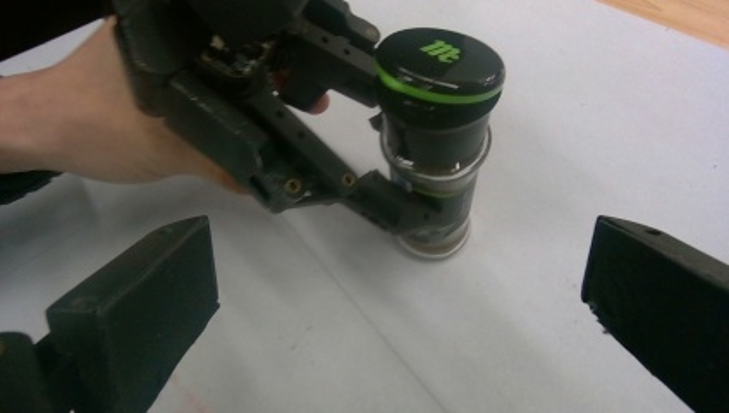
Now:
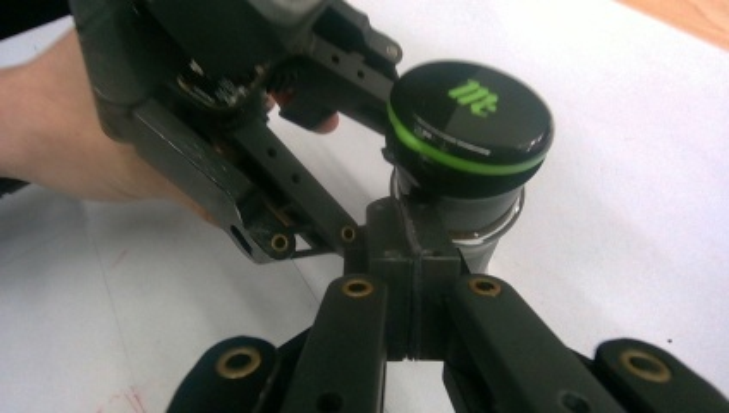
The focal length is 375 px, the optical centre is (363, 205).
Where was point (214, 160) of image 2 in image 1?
[238, 120]
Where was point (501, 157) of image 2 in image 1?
[466, 89]
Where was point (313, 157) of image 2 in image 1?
hidden
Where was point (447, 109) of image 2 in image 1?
[421, 59]
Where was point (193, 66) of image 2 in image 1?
[214, 42]
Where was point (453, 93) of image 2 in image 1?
[423, 49]
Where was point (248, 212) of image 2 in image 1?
[266, 158]
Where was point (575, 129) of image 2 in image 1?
[537, 100]
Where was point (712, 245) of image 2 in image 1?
[659, 185]
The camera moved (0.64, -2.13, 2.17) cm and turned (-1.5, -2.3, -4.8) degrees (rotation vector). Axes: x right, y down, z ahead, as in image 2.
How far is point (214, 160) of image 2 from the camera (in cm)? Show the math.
Same point in image 1: (238, 120)
Lens distortion: small
Without the rotation = (238, 120) rotated by (1.5, 2.3, 4.8) degrees = (262, 101)
Parallax in y = 101 − 160 = -59 px
Pixels from centre = 101 − 205 = -104 px
Depth = (focal length × move down − pixels from centre × move ahead) ÷ parallax = (375 × (-2.13) − (-104) × 2.17) ÷ (-59) = (-798.75 − (-225.68)) ÷ (-59) = -573.07 ÷ (-59) = 9.7 cm
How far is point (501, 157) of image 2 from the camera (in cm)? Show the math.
Same point in image 1: (466, 89)
Lens distortion: small
Without the rotation = (466, 89) rotated by (1.5, 2.3, 4.8) degrees = (493, 87)
Parallax in y = 87 − 157 = -70 px
Pixels from centre = 87 − 205 = -118 px
Depth = (focal length × move down − pixels from centre × move ahead) ÷ parallax = (375 × (-2.13) − (-118) × 2.17) ÷ (-70) = (-798.75 − (-256.06)) ÷ (-70) = -542.69 ÷ (-70) = 7.8 cm
